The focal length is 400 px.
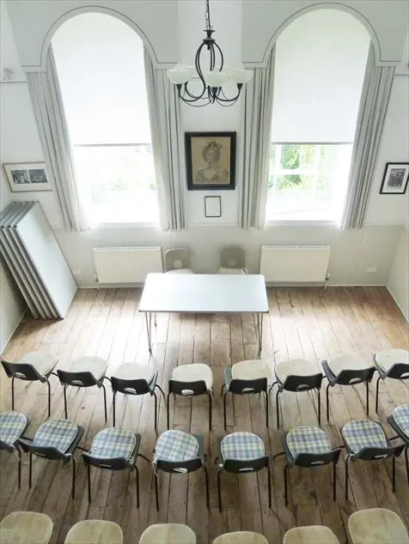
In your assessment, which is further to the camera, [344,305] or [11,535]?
[344,305]

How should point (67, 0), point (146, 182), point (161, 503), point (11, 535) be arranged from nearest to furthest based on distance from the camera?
point (11, 535)
point (161, 503)
point (67, 0)
point (146, 182)

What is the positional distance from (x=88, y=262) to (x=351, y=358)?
13.5 feet

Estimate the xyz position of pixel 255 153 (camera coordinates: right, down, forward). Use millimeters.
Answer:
(692, -1611, 5379)

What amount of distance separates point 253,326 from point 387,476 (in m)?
2.43

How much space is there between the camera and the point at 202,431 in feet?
14.1

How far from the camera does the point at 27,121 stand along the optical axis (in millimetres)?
5164

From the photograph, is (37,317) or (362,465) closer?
(362,465)

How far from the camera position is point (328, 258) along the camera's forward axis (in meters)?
6.16

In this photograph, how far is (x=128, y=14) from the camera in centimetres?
452

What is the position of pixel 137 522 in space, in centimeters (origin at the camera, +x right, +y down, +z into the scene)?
(-60, 223, 354)

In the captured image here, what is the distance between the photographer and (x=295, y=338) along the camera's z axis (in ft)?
18.0

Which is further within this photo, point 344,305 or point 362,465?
point 344,305

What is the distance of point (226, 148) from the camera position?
539 centimetres

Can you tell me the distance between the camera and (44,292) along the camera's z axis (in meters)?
5.65

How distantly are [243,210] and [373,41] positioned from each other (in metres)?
2.55

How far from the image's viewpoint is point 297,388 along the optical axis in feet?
13.3

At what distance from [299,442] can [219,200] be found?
3.42 meters

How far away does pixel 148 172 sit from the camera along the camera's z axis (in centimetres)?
573

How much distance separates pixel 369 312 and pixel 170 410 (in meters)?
3.33

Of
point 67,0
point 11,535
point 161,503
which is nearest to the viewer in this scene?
point 11,535

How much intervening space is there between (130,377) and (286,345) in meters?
2.18

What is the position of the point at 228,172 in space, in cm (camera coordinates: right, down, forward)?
(33, -140, 554)
